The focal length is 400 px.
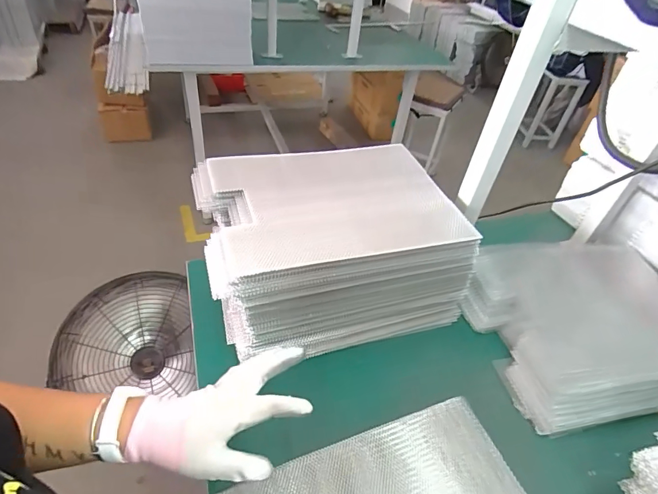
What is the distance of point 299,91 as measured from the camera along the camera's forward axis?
2751 mm

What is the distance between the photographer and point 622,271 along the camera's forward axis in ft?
2.16

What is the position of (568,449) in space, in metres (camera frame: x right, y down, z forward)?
(0.303, 0.257, 0.510)

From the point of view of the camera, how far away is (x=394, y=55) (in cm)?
149.8

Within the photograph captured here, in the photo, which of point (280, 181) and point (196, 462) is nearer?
point (196, 462)

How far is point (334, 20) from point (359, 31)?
369 mm

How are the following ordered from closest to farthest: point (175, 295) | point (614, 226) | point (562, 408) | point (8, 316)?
point (562, 408)
point (614, 226)
point (175, 295)
point (8, 316)

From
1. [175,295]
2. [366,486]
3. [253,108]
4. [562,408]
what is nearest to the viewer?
[366,486]

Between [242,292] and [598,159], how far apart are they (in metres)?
0.76

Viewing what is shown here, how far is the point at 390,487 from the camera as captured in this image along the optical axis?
455 millimetres

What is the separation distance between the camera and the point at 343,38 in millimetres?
1837

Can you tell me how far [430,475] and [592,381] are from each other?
0.774ft

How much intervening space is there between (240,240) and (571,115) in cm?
262.0

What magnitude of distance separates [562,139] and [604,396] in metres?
2.42

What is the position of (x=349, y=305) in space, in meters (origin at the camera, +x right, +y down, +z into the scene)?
(0.027, 0.078, 0.538)

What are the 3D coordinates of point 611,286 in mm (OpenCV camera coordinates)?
(439, 62, 624)

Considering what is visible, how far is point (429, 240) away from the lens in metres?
0.52

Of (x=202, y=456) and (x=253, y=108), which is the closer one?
(x=202, y=456)

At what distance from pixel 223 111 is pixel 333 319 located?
2.21 metres

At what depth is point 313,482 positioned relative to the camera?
0.45 metres

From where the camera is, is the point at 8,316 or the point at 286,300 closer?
the point at 286,300

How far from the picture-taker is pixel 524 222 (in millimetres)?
901

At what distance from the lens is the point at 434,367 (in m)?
0.62
